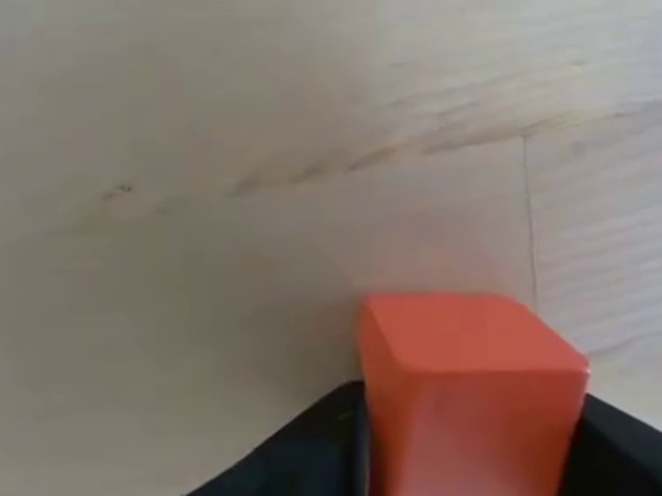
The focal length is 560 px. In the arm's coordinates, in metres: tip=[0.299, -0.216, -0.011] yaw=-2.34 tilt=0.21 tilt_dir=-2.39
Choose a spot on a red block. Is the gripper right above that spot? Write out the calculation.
Red block: at (460, 434)
Where the gripper would land: (455, 403)
Offset right in the image ≈ -0.007 m
Offset up in the image ≈ 0.010 m (measured in the arm's xy plane; from this camera angle, the point appears below the landing spot)
Image right, in the arm's axes = (cos(yaw), sin(yaw)) = (cos(-2.34), sin(-2.34)) = (-0.696, -0.718)
Image up, in the arm's axes = (-sin(yaw), cos(yaw)) = (0.718, -0.696)
Move = offset right × image right + offset up × image up = -0.007 × (-0.696, -0.718) + 0.010 × (0.718, -0.696) = (0.012, -0.002) m
New position = tip + move = (0.299, -0.216) + (0.012, -0.002) = (0.311, -0.218) m
Distance to move = √(0.012² + (-0.002)²) = 0.012 m
Lined up (within 0.02 m)? 0.012 < 0.02, so yes
